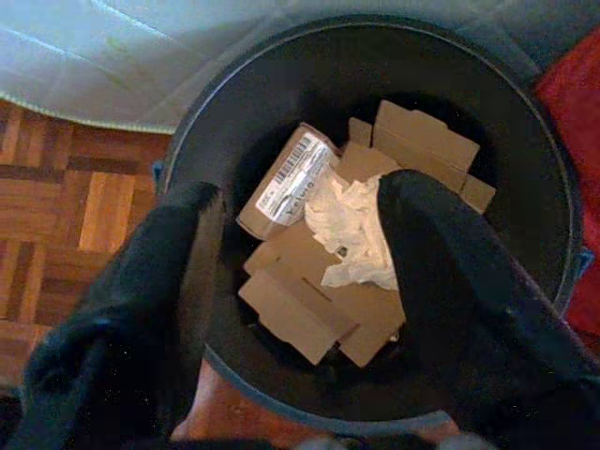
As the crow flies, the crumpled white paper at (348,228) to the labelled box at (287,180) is 3.0 inches.
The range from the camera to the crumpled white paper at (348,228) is 14.9 inches.
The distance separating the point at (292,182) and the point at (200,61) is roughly 5.8 inches.
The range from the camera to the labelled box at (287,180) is 15.0 inches.
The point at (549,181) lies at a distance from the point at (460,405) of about 9.6 inches.
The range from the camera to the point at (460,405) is 2.7 inches.
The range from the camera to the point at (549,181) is 10.1 inches.
